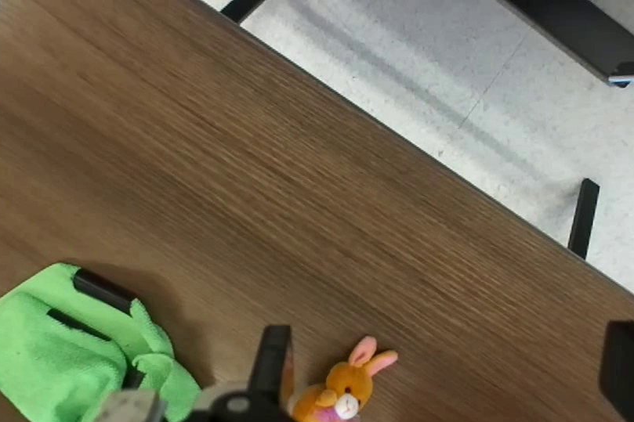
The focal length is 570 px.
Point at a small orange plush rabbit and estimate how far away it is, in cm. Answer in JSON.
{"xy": [330, 404], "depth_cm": 43.7}
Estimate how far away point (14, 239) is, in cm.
46.9
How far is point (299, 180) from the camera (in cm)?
42.9
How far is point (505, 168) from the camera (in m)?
1.16
